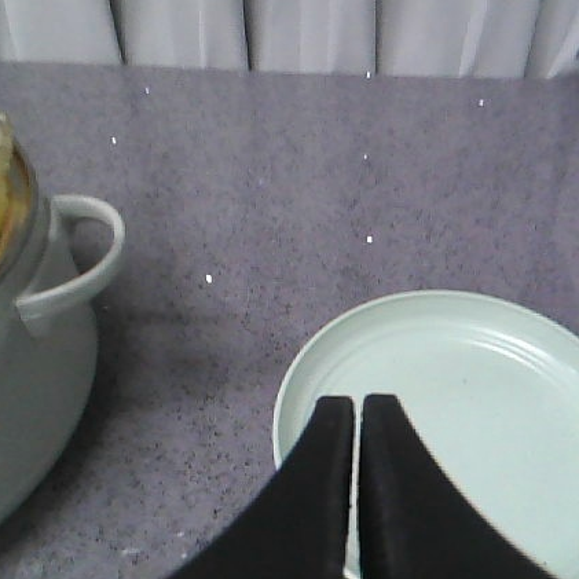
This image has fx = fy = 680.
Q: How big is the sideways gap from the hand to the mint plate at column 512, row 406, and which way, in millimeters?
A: right 90
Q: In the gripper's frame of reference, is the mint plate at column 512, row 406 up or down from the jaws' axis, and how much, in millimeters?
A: down 139
